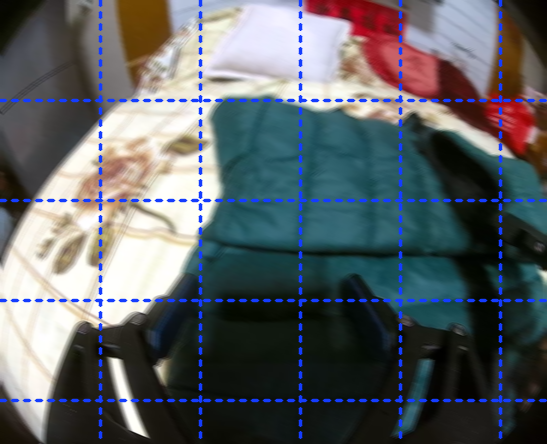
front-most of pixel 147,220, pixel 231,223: pixel 231,223
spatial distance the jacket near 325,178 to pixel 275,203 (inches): 1.6
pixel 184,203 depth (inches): 7.7
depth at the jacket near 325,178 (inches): 5.5
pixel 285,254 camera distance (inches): 5.0
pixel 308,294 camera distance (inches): 4.3
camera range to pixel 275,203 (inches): 5.4
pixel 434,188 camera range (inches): 5.1
